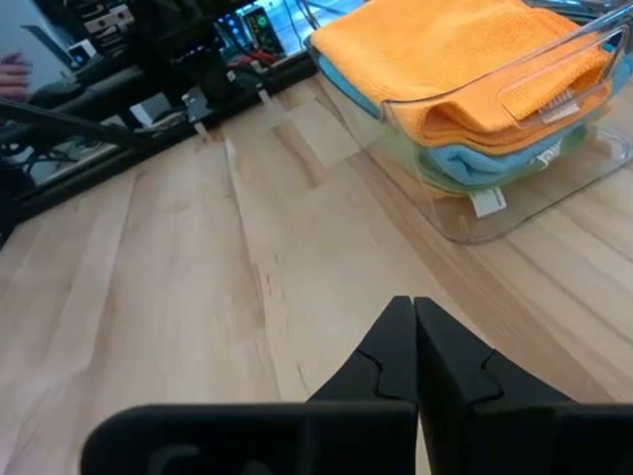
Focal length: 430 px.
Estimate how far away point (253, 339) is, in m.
0.287
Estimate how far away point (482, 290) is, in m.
0.253
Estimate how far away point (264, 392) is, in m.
0.251
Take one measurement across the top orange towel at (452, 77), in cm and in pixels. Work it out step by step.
Physical size ≈ 16.8 cm
Endpoints: (346, 77), (600, 77)
Size in the image = 600 − 346 = 254 px
